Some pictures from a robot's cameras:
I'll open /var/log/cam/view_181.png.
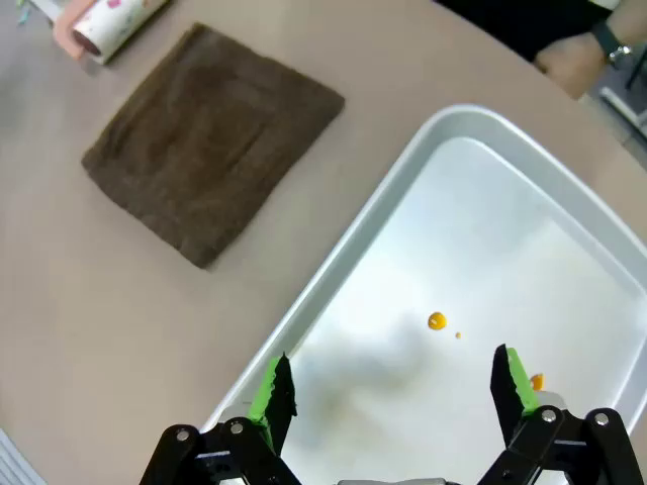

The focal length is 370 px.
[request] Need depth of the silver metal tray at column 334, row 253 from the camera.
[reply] 8.8 inches or so.
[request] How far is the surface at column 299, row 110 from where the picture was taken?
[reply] Approximately 10.1 inches.
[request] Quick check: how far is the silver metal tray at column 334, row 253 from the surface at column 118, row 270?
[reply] 6.4 inches or so.
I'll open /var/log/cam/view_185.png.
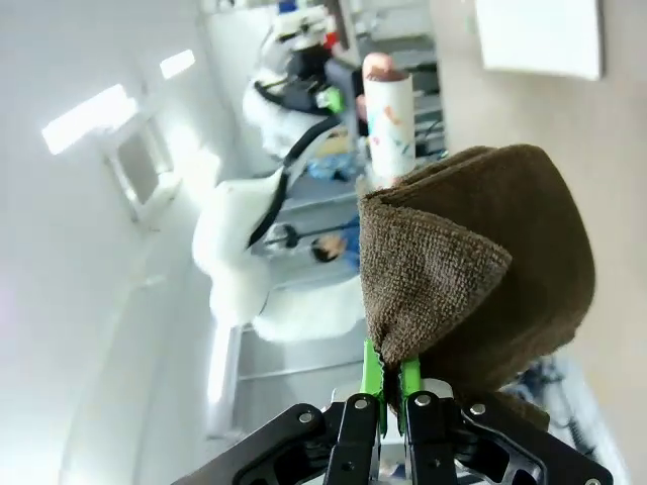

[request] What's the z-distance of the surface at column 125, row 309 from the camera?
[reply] It's roughly 82.9 inches from the lens.
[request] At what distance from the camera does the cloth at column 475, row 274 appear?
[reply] Approximately 4.2 inches.
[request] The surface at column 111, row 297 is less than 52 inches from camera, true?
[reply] Nope
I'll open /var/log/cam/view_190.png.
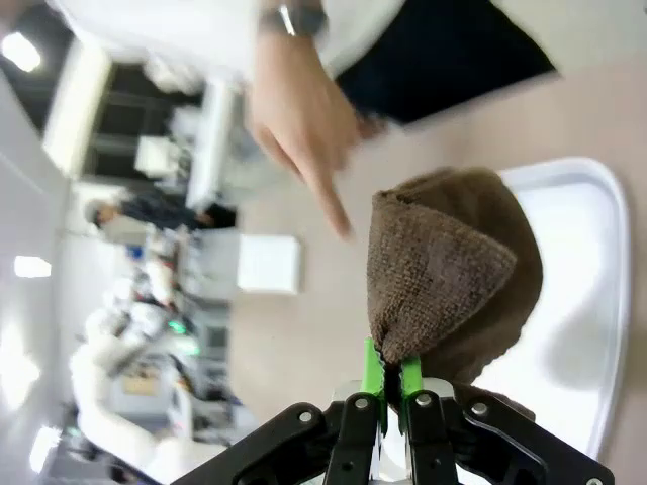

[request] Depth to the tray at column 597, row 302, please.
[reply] The tray at column 597, row 302 sits about 9.1 inches away.
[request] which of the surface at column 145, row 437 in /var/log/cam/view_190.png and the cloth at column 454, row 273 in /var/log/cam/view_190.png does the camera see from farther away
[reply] It would be the surface at column 145, row 437 in /var/log/cam/view_190.png.
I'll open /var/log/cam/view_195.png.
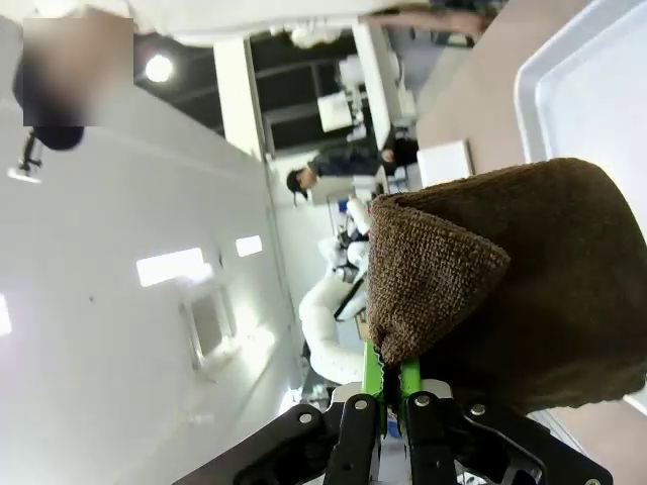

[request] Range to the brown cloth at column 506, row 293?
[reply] I'd say 4.6 inches.
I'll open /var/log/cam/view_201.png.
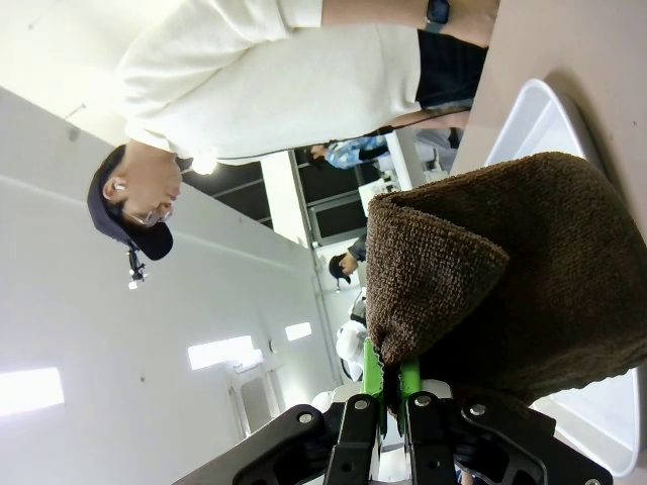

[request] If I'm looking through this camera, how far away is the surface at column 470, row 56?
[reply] Close to 22.4 inches.
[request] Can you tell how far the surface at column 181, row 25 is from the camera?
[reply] Approximately 16.7 inches.
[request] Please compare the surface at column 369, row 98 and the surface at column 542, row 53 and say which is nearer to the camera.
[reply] The surface at column 542, row 53 is closer.
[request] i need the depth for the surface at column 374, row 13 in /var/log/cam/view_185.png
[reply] 71.3 inches, roughly.
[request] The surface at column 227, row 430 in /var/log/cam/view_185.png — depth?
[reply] 94.2 inches from the camera.
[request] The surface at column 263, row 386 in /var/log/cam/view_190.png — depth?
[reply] Looks like 32.7 inches.
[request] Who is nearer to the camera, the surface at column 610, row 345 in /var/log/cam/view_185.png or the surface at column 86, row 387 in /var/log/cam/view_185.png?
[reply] The surface at column 610, row 345 in /var/log/cam/view_185.png is the nearer one.
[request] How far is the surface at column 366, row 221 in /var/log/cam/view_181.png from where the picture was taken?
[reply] About 9.1 inches.
